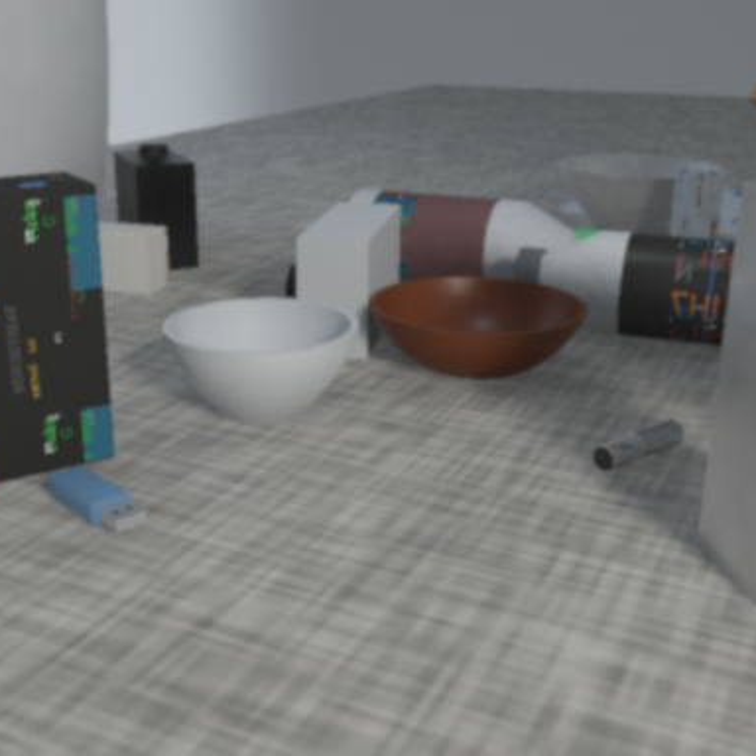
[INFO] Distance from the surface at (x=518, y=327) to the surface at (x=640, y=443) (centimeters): 14.9 cm
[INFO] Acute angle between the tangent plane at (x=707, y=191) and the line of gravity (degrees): 0°
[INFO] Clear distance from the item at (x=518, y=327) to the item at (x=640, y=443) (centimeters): 6.9 cm
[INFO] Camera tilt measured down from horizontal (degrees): 20°
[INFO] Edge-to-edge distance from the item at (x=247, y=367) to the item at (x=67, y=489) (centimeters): 6.6 cm
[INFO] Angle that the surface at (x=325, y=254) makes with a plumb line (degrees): 0°
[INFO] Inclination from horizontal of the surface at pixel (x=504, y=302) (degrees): 58°
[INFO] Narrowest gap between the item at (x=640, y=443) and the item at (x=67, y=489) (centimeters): 17.2 cm
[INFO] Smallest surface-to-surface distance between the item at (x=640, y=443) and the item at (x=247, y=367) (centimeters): 10.7 cm
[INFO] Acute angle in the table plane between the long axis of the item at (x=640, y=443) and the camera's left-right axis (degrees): 40°
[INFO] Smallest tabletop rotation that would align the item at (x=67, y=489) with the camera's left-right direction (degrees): 45°
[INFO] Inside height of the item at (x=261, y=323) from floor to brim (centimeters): 3.7 cm
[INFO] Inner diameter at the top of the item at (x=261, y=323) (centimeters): 7.7 cm
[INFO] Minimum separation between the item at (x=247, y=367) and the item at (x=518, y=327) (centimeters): 2.5 cm
